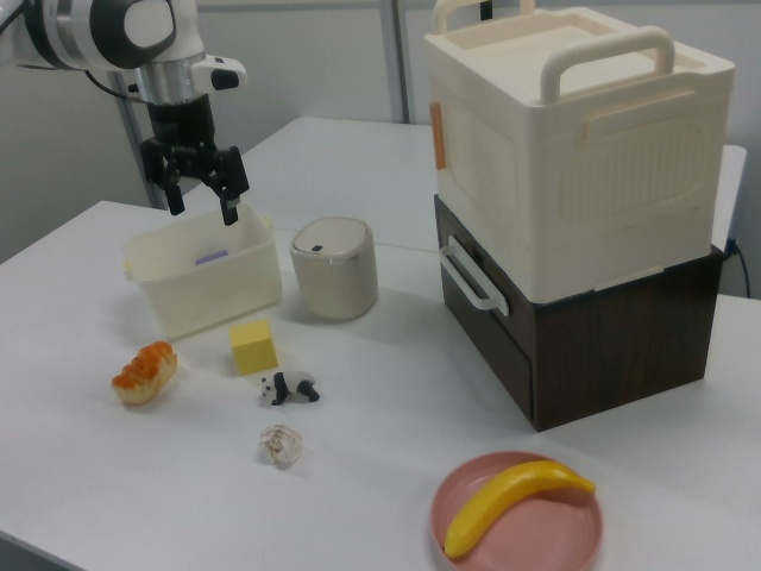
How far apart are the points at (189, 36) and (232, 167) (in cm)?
16.1
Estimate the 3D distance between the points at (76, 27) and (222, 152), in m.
0.22
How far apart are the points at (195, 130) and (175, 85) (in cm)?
6.1
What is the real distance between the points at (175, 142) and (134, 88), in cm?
7.7
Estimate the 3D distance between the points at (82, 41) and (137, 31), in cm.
5.5
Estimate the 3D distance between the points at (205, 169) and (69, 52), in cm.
21.6
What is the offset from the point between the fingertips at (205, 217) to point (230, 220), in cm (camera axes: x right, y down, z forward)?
4.0, 0.8, -3.0
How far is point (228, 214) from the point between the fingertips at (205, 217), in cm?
5.2
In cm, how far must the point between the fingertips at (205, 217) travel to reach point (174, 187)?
5.8
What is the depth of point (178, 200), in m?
0.99
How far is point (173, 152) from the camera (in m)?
0.93
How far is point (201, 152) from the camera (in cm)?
90.4
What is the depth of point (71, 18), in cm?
72.6
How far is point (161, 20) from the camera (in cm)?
77.0
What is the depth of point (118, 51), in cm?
74.1
